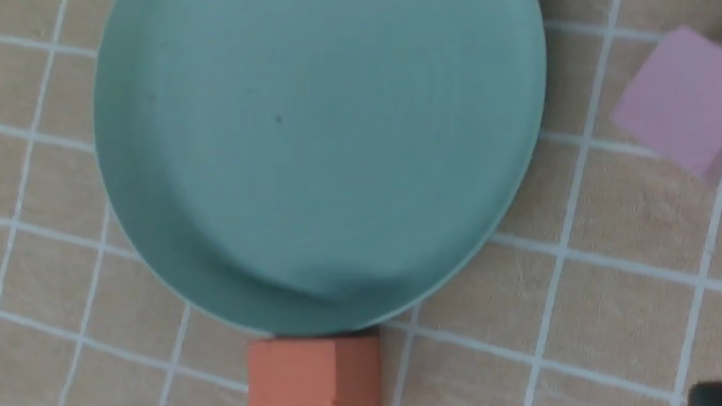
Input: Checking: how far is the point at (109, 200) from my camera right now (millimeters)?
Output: about 384 millimeters
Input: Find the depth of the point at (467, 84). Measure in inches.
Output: about 13.6 inches
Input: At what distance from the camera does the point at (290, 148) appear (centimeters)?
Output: about 37.5 centimeters
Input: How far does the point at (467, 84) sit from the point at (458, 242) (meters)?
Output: about 0.057 meters
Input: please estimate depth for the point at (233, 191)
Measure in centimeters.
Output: about 38.4 centimeters
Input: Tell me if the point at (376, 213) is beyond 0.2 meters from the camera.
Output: yes
